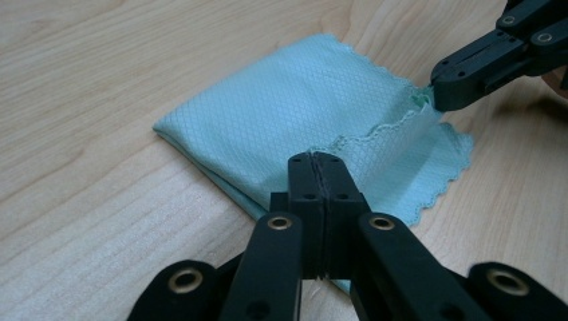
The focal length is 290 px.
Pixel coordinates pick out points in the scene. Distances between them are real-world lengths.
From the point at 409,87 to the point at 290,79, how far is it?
2.81 inches

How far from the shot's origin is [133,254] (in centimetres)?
10.8

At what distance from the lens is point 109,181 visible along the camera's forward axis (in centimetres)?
12.2

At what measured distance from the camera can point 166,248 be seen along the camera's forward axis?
112mm

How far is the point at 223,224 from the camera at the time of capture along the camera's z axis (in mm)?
121

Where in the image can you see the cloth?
(295, 100)

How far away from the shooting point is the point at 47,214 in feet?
0.361

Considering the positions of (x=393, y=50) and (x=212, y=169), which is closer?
(x=212, y=169)

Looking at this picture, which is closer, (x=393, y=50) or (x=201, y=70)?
(x=201, y=70)

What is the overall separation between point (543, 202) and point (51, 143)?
0.832ft

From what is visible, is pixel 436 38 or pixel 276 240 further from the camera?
pixel 436 38

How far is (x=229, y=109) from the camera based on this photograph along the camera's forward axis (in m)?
0.134

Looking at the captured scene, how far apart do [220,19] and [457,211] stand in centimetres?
19.1

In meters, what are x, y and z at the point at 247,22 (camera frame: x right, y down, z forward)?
(-0.026, -0.099, 0.207)

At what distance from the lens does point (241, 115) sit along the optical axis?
0.442 ft

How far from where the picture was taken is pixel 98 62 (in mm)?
159

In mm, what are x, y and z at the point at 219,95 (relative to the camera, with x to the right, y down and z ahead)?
(-31, -31, 139)

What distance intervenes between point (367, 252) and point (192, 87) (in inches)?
5.29
